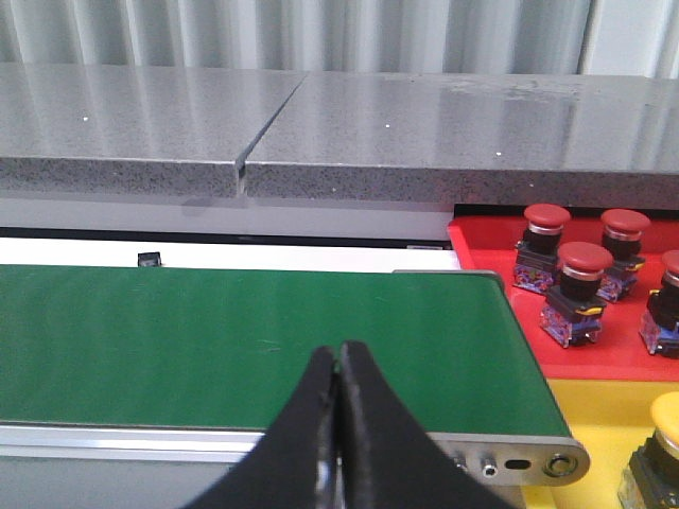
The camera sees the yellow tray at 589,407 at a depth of 13.2 inches.
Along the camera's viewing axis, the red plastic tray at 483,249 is 21.7 inches out.
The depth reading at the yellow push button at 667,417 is 9.5 inches.
